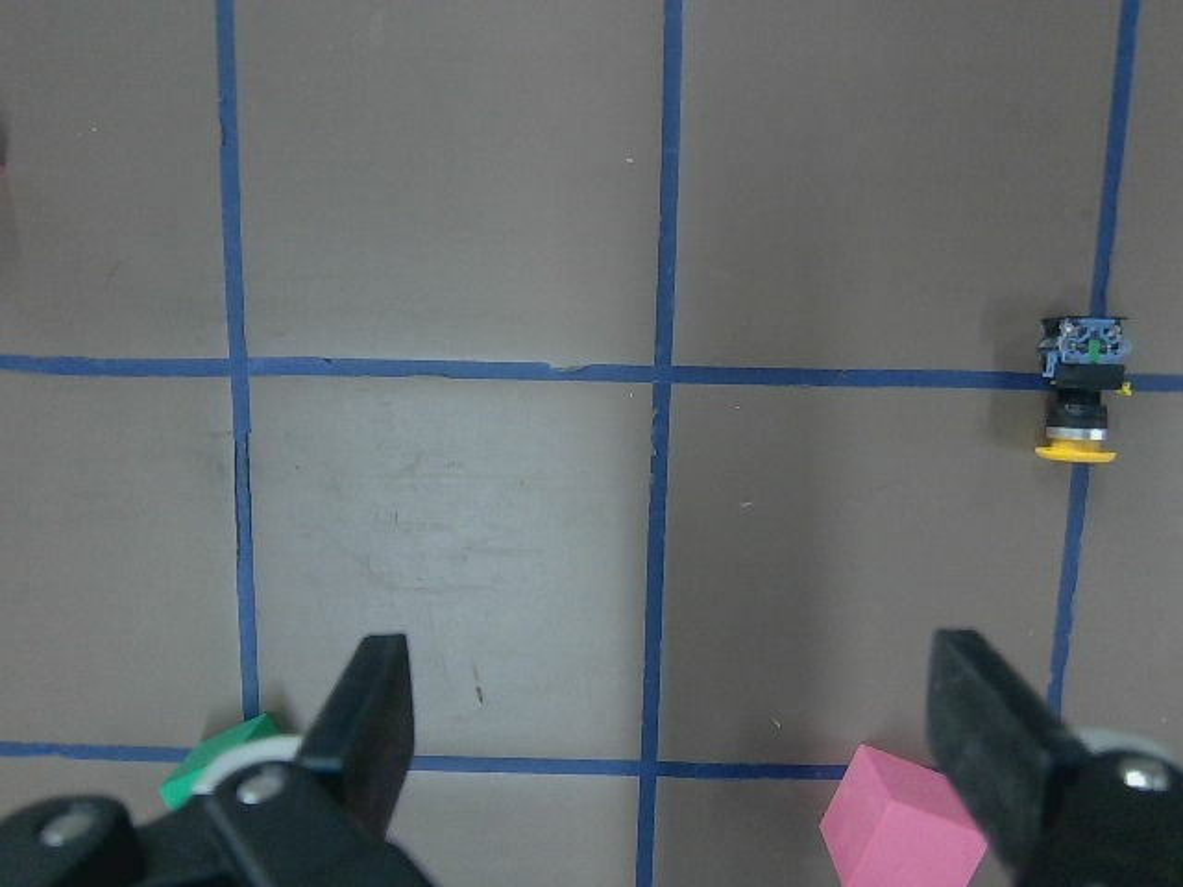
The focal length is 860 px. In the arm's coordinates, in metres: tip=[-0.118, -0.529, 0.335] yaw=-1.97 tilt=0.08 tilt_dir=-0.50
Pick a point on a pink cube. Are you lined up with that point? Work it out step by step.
Pink cube: pixel (897, 826)
Going straight down, the gripper lands at: (636, 435)
Gap right in the image ~ 0.135 m
Gap up in the image ~ -0.201 m
Image right, in the arm's axes = (cos(yaw), sin(yaw)) = (cos(-1.97), sin(-1.97)) = (-0.389, -0.921)
Image up, in the arm's axes = (-sin(yaw), cos(yaw)) = (0.921, -0.389)
Move = gap right * image right + gap up * image up = 0.135 * (-0.389, -0.921) + (-0.201) * (0.921, -0.389) = (-0.238, -0.046) m
New position = tip + move = (-0.118, -0.529) + (-0.238, -0.046) = (-0.356, -0.575) m
Distance to move = sqrt((-0.238)**2 + (-0.046)**2) = 0.242 m
Lined up (within 0.02 m)? 0.242 >= 0.02, so no
